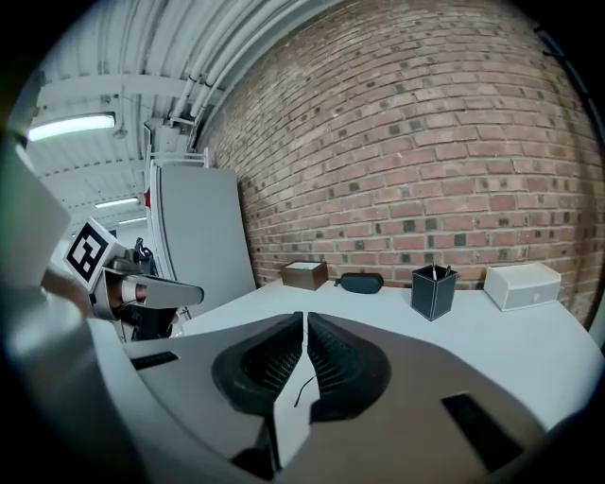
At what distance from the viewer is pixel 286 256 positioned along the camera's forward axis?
83.8 cm

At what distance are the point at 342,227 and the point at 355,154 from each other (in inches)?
11.90

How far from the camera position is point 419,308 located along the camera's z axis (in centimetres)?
31.1

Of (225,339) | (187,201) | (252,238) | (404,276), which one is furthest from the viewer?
(252,238)

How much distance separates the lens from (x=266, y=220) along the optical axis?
88.8 centimetres

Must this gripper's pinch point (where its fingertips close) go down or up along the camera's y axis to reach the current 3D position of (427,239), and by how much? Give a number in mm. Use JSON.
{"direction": "up", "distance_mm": 63}

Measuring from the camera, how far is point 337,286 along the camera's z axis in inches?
23.31

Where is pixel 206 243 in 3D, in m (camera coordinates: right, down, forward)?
(-0.581, 0.005, 0.740)

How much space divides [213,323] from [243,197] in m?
0.873

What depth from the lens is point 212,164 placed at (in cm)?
128.9

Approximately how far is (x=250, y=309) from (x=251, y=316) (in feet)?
0.160

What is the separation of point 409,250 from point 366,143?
43.7 cm

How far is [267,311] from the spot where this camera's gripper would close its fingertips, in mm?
449

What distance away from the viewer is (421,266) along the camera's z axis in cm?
43.3

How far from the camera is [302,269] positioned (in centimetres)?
60.6

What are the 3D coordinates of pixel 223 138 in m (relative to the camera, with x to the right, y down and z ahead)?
(-0.784, -0.996, 1.075)

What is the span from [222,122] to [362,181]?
1532 mm

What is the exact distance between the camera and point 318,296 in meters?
0.545

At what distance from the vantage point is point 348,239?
0.590 m

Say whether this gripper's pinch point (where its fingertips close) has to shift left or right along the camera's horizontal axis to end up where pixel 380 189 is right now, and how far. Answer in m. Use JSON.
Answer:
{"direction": "right", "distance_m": 0.283}

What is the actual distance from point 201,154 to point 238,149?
23.18 inches

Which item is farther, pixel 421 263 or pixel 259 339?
pixel 421 263

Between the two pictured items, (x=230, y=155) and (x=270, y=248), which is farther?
(x=230, y=155)

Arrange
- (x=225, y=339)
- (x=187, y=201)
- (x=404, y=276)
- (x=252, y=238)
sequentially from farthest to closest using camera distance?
1. (x=252, y=238)
2. (x=187, y=201)
3. (x=404, y=276)
4. (x=225, y=339)

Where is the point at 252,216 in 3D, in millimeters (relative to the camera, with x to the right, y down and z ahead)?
(-374, -182, 969)

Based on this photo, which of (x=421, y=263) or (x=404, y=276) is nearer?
(x=421, y=263)

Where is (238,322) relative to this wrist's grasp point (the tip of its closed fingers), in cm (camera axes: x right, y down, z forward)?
(-22.3, 22.4, 32.1)
